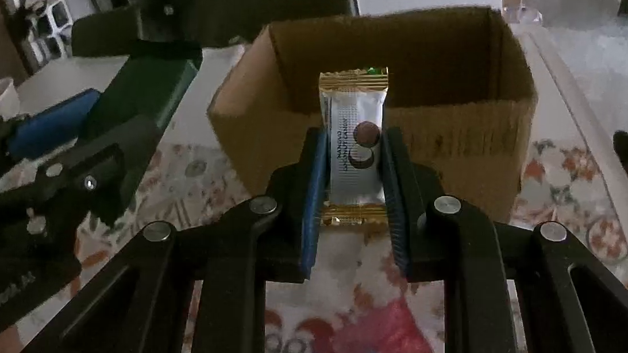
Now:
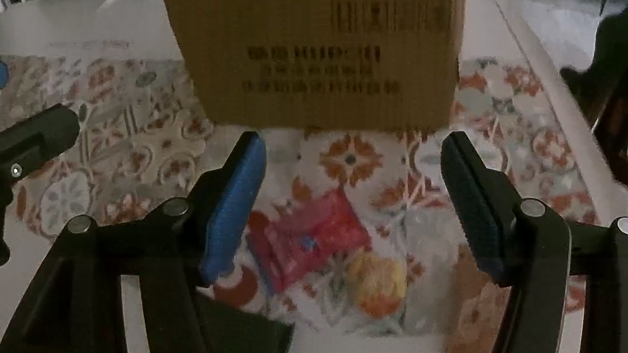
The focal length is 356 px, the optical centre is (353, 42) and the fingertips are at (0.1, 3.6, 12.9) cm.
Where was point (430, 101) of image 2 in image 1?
[492, 212]
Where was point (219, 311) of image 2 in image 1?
out of view
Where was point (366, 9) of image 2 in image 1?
[430, 140]
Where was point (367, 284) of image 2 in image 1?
out of view
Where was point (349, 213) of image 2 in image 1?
[411, 325]
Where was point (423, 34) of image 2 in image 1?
[487, 159]
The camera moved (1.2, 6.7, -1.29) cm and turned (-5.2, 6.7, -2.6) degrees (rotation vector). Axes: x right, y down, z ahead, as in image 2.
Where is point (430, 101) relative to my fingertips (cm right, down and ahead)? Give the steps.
Match in image 1: (492, 212)
Lens distortion: too large to triangulate
Depth by eye ≈ 28.4 cm
Right of the camera ≈ 6.2 cm
Down from the camera ≈ 4.9 cm
From the fingertips = (right, down, depth) - fingertips = (6.2, 4.9, 28.4) - (0.1, 3.6, 12.9) = (6.1, 1.3, 15.5) cm
Is that point where the fingertips would close? no
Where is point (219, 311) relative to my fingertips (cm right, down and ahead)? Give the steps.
Match in image 1: out of view, so can't triangulate
Depth by eye ≈ 16.4 cm
Right of the camera ≈ -8.5 cm
Down from the camera ≈ 17.0 cm
From the fingertips = (right, down, depth) - fingertips = (-8.5, 17.0, 16.4) - (0.1, 3.6, 12.9) = (-8.6, 13.4, 3.5) cm
Is that point where the fingertips would close? no
